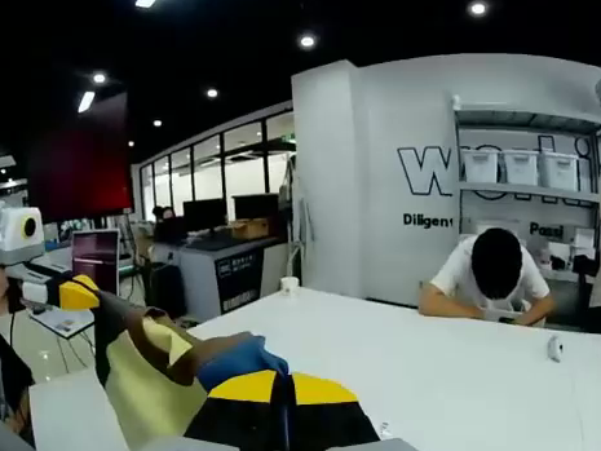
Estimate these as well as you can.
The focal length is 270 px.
the surface at <392, 313> / the surface at <243, 380> distance: 18 inches.
camera-to-surface at <453, 366> distance: 14 inches.
proximity winner the surface at <243, 380> vs the surface at <356, 350>: The surface at <243, 380>.
depth to the surface at <424, 334>: 16 inches.
